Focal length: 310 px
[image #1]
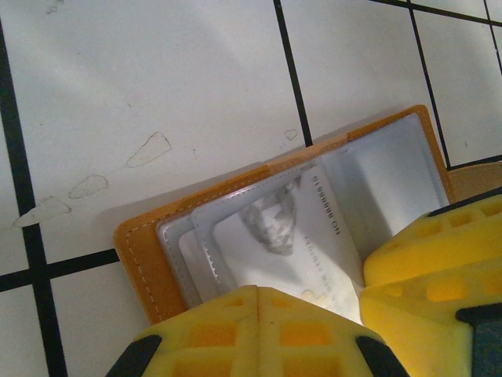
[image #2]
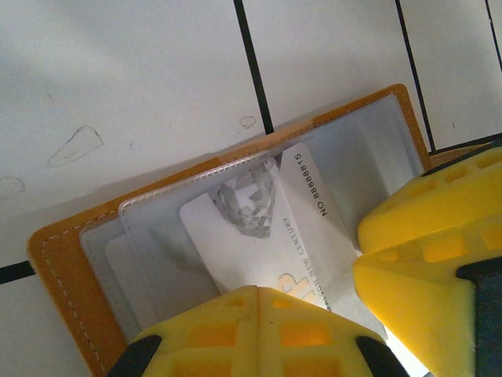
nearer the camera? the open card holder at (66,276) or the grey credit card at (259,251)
open card holder

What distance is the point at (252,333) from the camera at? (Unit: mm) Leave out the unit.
66

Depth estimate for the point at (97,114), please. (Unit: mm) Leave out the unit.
90

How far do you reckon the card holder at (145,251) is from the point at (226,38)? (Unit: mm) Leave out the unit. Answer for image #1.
84

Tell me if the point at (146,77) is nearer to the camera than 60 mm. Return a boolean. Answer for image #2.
false

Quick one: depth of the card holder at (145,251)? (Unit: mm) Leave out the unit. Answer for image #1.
91

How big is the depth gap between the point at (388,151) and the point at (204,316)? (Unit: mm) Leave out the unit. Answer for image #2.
70

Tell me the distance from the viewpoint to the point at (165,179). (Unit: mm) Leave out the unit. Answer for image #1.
99

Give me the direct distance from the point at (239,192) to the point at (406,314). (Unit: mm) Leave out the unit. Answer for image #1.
62

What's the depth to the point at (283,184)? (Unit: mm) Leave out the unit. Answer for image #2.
109

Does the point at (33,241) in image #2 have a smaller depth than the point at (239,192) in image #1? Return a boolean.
true

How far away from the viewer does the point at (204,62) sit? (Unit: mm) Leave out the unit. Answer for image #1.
112

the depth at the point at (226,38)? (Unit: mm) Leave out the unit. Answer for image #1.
118

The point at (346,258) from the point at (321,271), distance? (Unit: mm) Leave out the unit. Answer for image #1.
14

